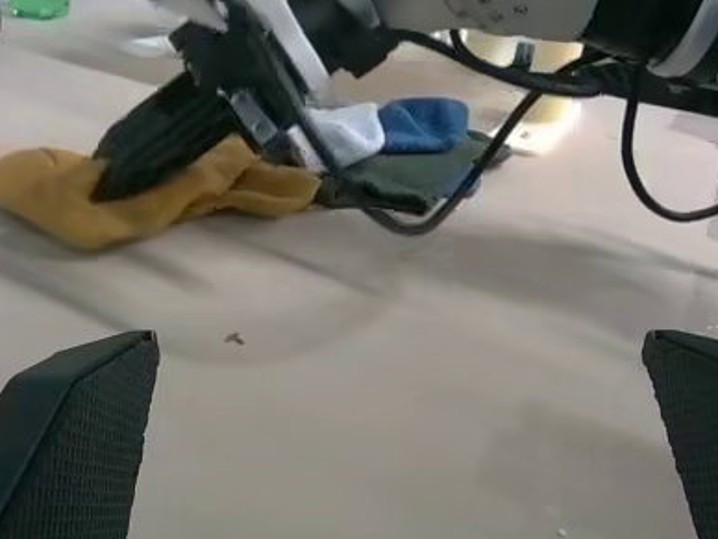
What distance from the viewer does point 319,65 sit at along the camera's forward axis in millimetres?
313

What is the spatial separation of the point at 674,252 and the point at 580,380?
158mm

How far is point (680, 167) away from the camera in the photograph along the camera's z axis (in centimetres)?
55.4

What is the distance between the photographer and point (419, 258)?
1.209ft

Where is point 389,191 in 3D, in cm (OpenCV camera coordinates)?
(1.8, -4.3, 41.5)

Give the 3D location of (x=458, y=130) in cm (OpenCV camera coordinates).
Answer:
(6.6, -9.1, 48.8)

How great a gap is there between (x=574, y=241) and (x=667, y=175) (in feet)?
0.571

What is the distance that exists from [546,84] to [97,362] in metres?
0.318

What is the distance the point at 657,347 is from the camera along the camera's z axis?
0.338 feet

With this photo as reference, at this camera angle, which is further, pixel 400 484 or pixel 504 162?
pixel 504 162

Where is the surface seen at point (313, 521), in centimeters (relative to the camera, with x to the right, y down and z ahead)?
(-1.3, 7.3, 20.8)

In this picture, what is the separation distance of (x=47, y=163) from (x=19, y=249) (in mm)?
58

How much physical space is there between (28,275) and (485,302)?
204mm

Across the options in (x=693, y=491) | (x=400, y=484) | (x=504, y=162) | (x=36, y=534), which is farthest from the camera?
(x=504, y=162)

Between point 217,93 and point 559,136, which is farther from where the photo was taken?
point 559,136

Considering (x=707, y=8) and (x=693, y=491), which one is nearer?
(x=693, y=491)

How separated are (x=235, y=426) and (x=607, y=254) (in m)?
0.243

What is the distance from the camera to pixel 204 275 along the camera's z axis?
33.1cm

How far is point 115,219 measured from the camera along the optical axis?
0.351 m

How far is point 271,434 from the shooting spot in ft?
0.786

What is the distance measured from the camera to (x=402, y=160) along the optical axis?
18.29 inches

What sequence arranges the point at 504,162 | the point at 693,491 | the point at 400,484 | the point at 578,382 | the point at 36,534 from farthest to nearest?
1. the point at 504,162
2. the point at 578,382
3. the point at 400,484
4. the point at 693,491
5. the point at 36,534

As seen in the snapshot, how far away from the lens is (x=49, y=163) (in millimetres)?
371
